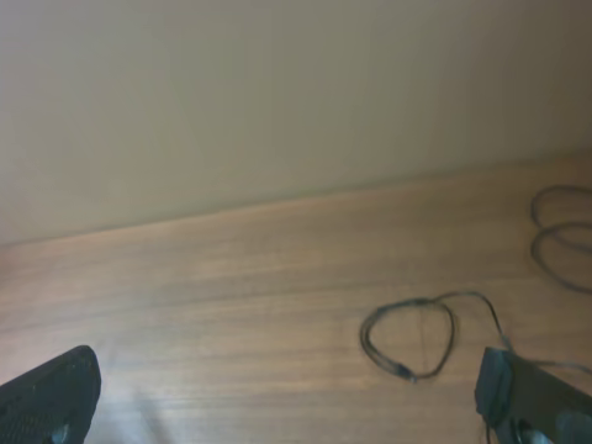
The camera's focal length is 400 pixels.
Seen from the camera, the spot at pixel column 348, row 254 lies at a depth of 0.631 m.
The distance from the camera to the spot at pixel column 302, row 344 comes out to 0.527 m.
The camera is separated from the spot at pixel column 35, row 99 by 0.668 m.
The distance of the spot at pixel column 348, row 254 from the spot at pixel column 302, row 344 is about 0.168 m.
